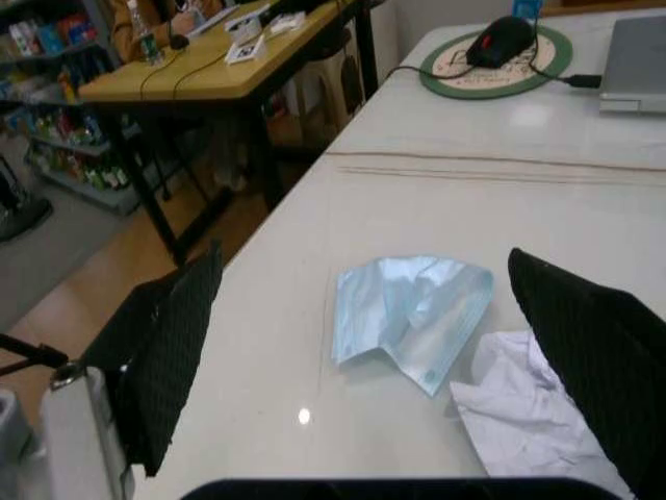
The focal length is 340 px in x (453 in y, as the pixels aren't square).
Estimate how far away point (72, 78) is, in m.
2.100
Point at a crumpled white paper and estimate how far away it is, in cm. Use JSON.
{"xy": [520, 418], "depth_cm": 21.9}
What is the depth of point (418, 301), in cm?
29.0
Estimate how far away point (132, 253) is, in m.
1.995
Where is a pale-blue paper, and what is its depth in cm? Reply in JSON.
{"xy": [410, 313], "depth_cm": 28.5}
